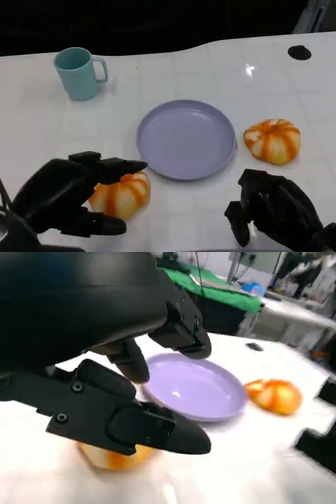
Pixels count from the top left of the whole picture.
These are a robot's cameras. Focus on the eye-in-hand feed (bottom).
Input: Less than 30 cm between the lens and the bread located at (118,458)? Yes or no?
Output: Yes
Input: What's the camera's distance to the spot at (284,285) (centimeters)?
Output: Roughly 227.8 cm.
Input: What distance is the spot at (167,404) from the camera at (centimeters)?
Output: The camera is 30.8 cm from the spot at (167,404).
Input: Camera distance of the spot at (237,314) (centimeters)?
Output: It's about 101.0 cm away.
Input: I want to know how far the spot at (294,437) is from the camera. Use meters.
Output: Estimated at 0.350 m.
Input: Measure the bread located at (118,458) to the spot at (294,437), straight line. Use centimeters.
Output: About 29.6 cm.
